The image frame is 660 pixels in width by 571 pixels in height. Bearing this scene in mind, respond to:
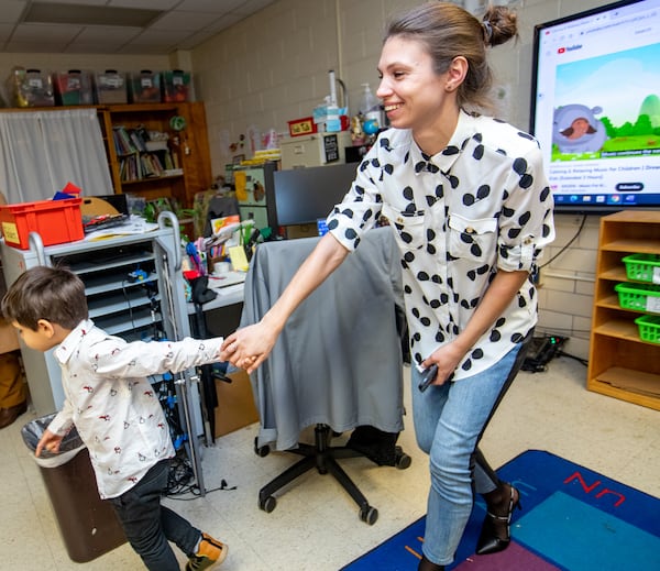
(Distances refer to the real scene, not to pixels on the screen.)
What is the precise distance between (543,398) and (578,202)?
105 cm

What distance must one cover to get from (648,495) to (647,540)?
0.80 feet

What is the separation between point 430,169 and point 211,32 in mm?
4745

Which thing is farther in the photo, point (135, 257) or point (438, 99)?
point (135, 257)

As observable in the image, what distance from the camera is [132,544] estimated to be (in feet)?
4.54

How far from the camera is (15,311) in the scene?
1.24 meters

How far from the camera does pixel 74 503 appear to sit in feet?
5.23

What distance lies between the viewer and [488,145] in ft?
3.78

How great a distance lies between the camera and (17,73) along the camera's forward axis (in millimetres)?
4715

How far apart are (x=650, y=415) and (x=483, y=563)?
4.24 feet

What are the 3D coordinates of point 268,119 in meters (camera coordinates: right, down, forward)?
(-0.58, -1.58, 4.78)

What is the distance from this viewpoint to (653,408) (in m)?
2.36

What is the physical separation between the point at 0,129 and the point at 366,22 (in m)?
3.55

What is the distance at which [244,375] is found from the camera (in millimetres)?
2422

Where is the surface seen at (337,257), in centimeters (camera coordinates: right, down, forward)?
(2, -8, 137)

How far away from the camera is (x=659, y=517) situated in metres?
1.67

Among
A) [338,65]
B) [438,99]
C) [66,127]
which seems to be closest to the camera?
[438,99]

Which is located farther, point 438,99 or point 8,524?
point 8,524

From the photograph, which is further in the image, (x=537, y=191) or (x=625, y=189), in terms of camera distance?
(x=625, y=189)

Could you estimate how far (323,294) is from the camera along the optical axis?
1672 millimetres

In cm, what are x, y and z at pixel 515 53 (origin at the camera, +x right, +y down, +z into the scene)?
(104, -130, 281)

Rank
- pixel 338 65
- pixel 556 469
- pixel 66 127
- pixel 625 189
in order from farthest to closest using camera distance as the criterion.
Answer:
1. pixel 66 127
2. pixel 338 65
3. pixel 625 189
4. pixel 556 469

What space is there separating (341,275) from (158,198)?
15.8 feet
